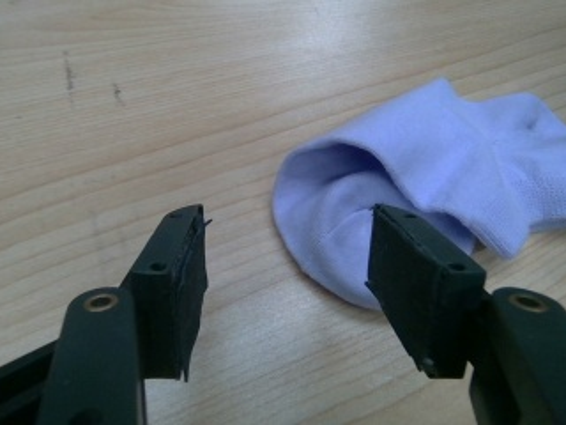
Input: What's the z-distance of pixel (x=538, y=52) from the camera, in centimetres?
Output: 22.1
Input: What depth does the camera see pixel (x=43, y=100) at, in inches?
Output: 6.7
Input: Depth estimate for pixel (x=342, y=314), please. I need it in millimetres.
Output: 135
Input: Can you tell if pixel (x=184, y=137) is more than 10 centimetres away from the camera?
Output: Yes.
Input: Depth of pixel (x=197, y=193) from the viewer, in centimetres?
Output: 15.3
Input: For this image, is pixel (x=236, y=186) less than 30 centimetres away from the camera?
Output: Yes.
